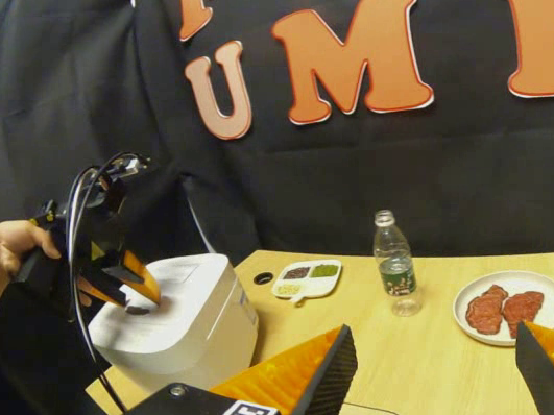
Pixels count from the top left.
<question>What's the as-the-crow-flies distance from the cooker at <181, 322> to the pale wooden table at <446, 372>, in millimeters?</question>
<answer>354 millimeters</answer>
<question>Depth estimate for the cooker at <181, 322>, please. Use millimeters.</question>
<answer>405 millimeters</answer>
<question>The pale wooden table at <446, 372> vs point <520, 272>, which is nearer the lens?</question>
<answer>the pale wooden table at <446, 372></answer>
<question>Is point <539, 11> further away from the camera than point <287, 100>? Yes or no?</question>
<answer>no</answer>
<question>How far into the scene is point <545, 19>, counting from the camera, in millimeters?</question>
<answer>360 millimeters</answer>
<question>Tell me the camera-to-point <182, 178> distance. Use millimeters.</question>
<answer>1075 millimeters</answer>
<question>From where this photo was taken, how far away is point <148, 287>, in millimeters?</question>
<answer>459 millimeters</answer>
